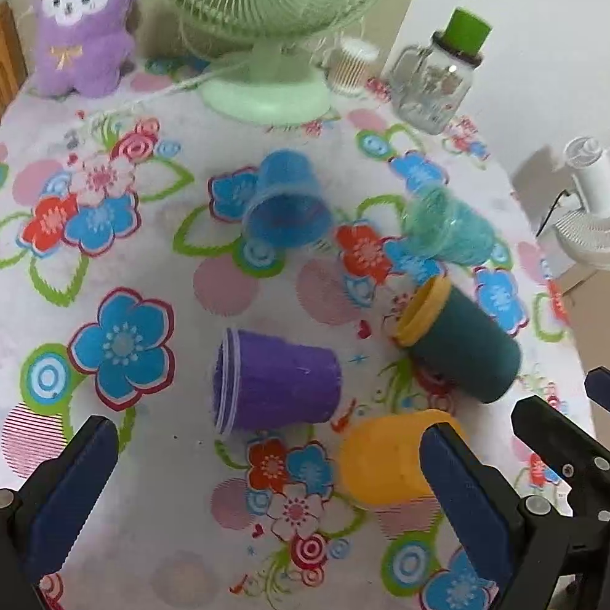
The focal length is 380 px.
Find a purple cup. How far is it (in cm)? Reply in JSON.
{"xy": [275, 378], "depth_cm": 21.8}
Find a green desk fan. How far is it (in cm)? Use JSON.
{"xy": [269, 0], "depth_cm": 23.4}
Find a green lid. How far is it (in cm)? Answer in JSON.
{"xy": [468, 32], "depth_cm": 31.6}
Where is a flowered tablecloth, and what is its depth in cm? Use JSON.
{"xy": [152, 265], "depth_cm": 30.7}
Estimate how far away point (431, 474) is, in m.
0.102
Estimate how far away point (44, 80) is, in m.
0.358
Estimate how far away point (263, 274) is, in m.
0.319
